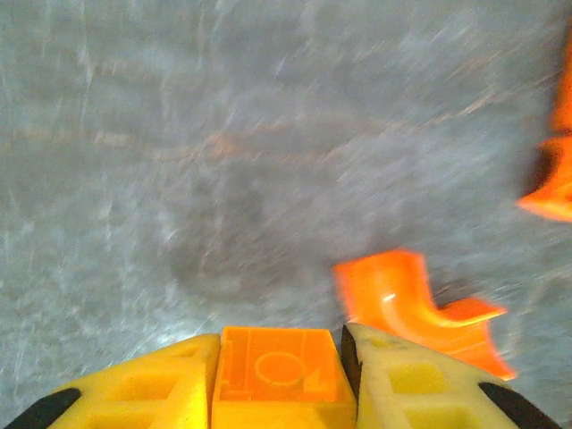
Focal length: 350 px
Query: What distance is point x=434, y=90 from the camera at?
Result: 15.7 cm
Query: Is the small orange curved brick @ x=410, y=300 or the small yellow square brick @ x=281, y=380 the nearer one?
Result: the small yellow square brick
Query: Compute the depth of point x=202, y=239 in camera coordinates.
Result: 14.6 cm
Query: how much further back is point x=514, y=298 compared to point x=274, y=28
Result: 2.4 cm
Query: Any idea how far point x=310, y=214 is from the small orange curved brick @ x=410, y=300?
Result: 5.4 cm
